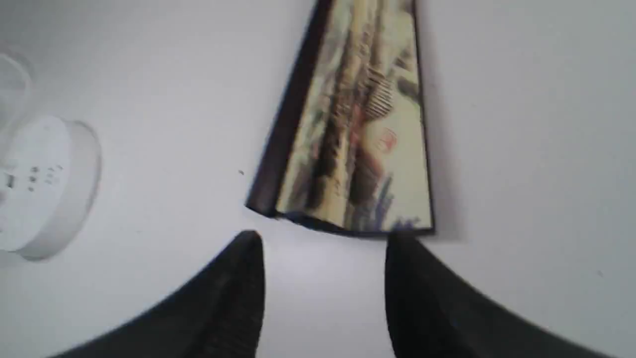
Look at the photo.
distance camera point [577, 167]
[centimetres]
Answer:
Close to 24.1 centimetres.
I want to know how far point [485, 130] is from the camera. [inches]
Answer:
I'd estimate 10.8 inches.
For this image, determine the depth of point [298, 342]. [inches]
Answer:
Close to 11.2 inches.
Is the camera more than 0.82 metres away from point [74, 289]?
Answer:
no
